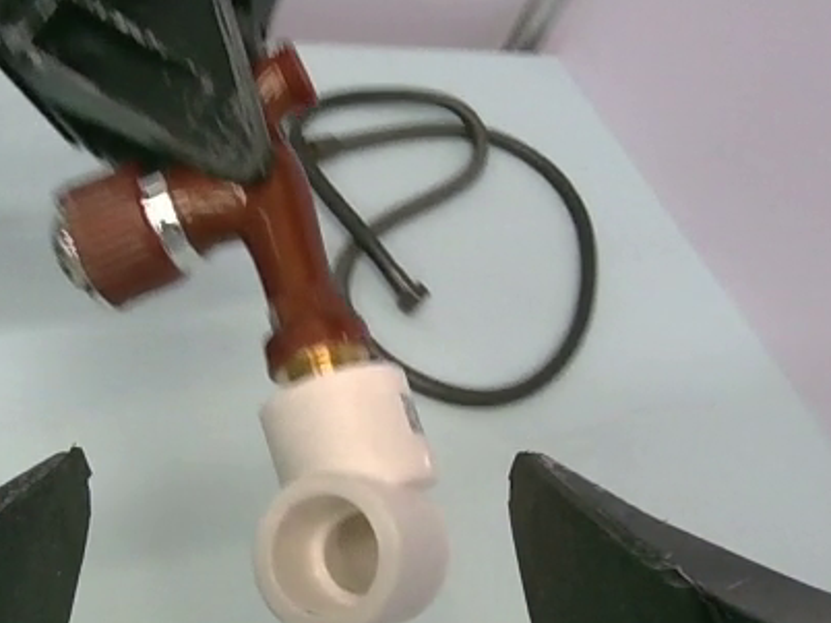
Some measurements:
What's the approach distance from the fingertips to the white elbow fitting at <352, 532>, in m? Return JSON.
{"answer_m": 0.008}

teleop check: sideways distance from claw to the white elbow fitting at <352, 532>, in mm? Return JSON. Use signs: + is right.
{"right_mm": 12}

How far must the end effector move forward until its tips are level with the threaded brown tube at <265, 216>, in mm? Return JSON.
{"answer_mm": 87}

